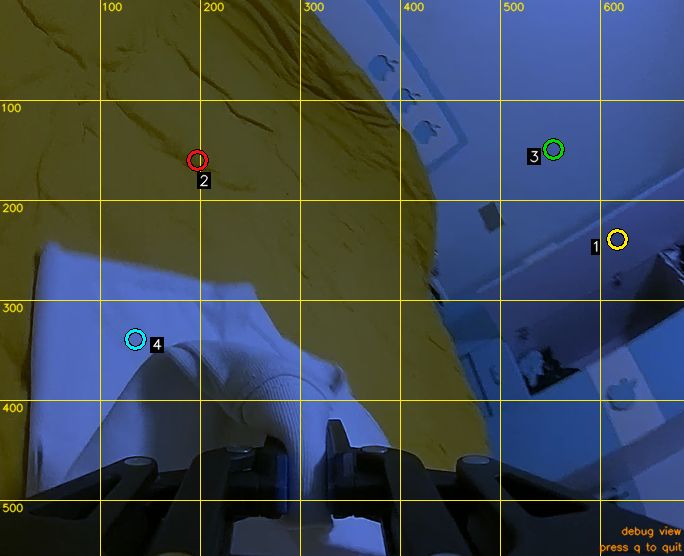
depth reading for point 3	210.6 cm
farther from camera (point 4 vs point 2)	point 2
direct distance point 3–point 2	206.1 cm
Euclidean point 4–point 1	221.8 cm
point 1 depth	194.5 cm
